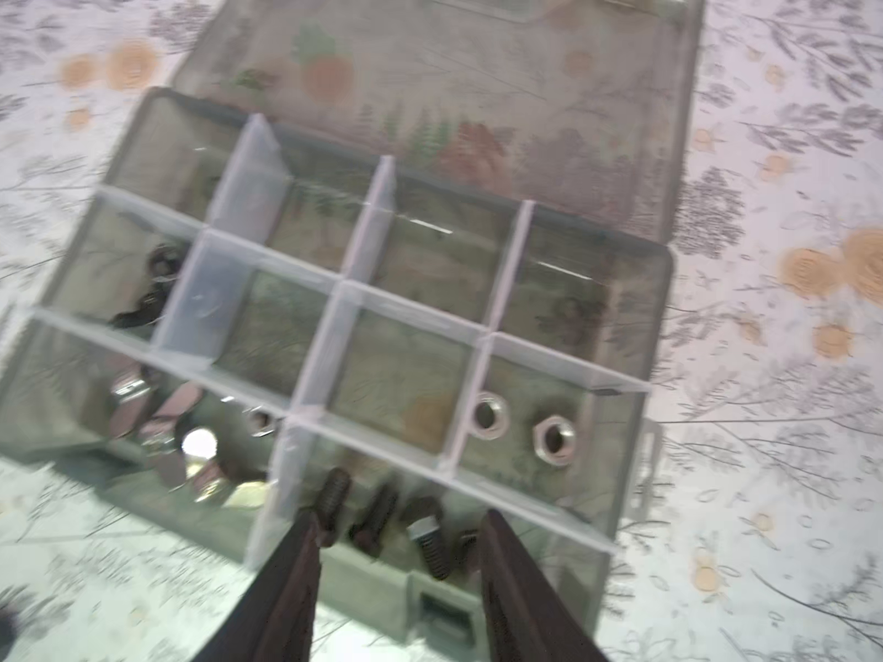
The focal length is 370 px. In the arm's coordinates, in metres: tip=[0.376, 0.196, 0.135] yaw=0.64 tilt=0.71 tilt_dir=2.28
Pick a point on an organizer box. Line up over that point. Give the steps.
Organizer box: pixel (563, 86)
Spot straight below the gripper: (407, 473)
Gap right in the picture: about 0.109 m
Gap up in the picture: about 0.233 m
Picture right, in the arm's axes = (cos(yaw), sin(yaw)) = (cos(0.64), sin(0.64)) = (0.802, 0.597)
Picture up, in the arm's axes = (-sin(yaw), cos(yaw)) = (-0.597, 0.802)
Move = gap right * picture right + gap up * picture up = 0.109 * (0.802, 0.597) + 0.233 * (-0.597, 0.802) = (-0.052, 0.252) m
New position = tip + move = (0.376, 0.196) + (-0.052, 0.252) = (0.324, 0.448) m
Length of the move = sqrt((-0.052)^2 + 0.252^2) = 0.257 m
Lined up before the move (within 0.02 m)? 0.257 >= 0.02, so no
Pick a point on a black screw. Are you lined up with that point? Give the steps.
Black screw: pixel (334, 493)
Spot straight below the gripper: (407, 473)
Gap right in the picture: about -0.037 m
Gap up in the picture: about -0.008 m
Picture right, in the arm's axes = (cos(yaw), sin(yaw)) = (cos(0.64), sin(0.64)) = (0.802, 0.597)
Picture up, in the arm's axes = (-sin(yaw), cos(yaw)) = (-0.597, 0.802)
Move = gap right * picture right + gap up * picture up = -0.037 * (0.802, 0.597) + (-0.008) * (-0.597, 0.802) = (-0.025, -0.029) m
New position = tip + move = (0.376, 0.196) + (-0.025, -0.029) = (0.351, 0.167) m
Length of the move = sqrt((-0.025)^2 + (-0.029)^2) = 0.038 m
Lined up (within 0.02 m)? 0.038 >= 0.02, so no
